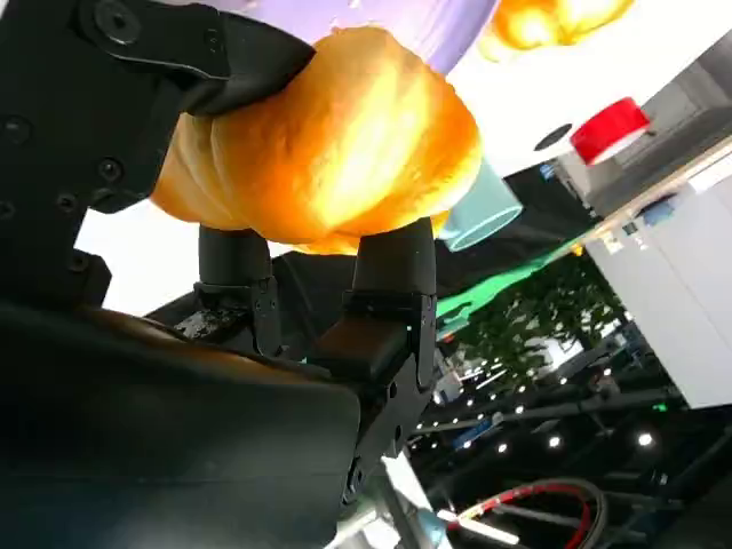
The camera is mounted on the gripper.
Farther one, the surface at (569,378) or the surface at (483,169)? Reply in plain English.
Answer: The more distant is the surface at (569,378).
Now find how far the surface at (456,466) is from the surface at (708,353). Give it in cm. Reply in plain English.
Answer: Around 346 centimetres.
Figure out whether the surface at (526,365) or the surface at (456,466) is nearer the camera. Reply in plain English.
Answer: the surface at (526,365)
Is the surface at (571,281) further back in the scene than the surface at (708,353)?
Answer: yes
